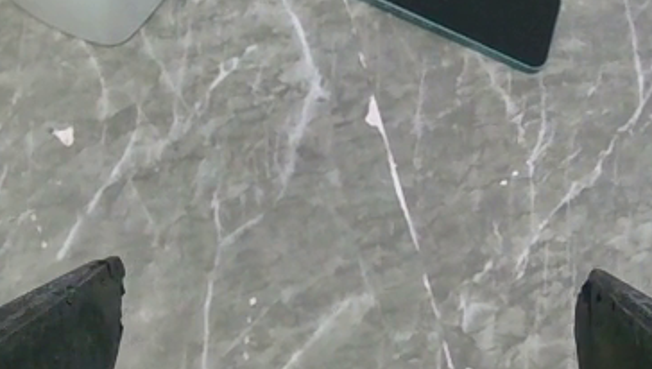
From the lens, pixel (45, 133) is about 43 centimetres away.
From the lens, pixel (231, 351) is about 41 centimetres away.
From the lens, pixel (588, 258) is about 47 centimetres away.
